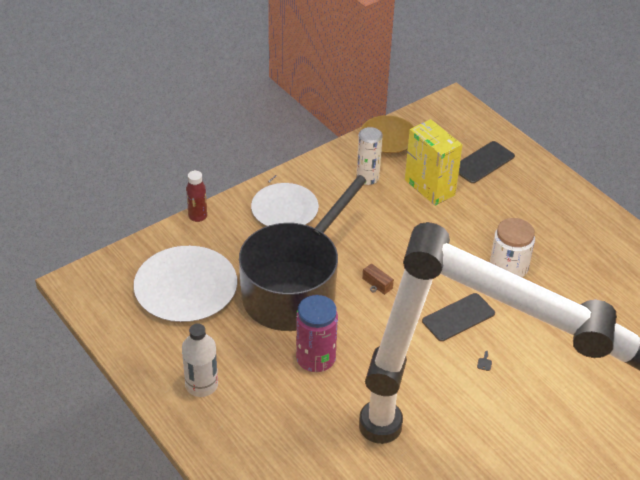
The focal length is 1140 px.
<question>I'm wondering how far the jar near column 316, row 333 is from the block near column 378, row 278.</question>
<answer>0.28 m</answer>
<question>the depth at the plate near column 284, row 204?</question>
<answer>2.57 m</answer>
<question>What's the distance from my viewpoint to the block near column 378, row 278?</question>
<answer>2.38 m</answer>
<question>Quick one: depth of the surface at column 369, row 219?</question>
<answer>2.54 m</answer>
